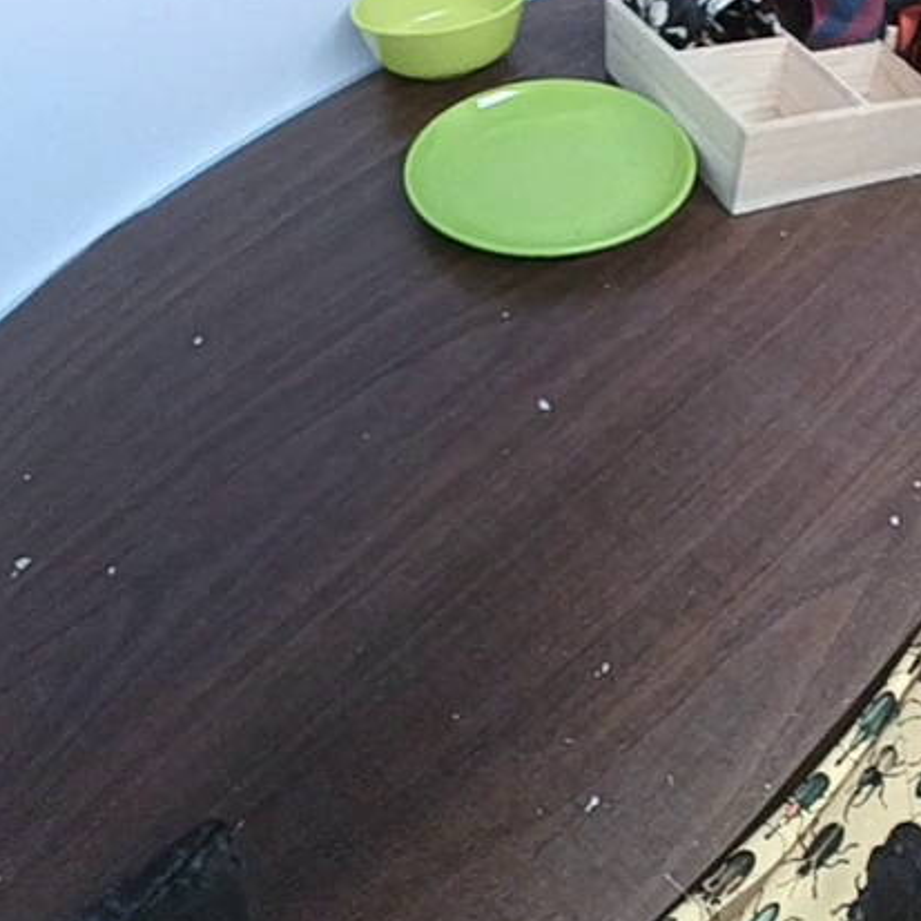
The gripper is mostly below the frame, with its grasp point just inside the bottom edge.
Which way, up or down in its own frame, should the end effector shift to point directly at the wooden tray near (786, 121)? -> Up.
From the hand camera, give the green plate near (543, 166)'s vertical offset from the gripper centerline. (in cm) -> Up: 8.9 cm.
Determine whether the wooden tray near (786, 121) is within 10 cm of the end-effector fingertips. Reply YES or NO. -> NO.
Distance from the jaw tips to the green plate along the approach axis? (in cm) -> 35.1 cm.
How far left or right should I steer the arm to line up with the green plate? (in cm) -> Left: 0.9 cm.
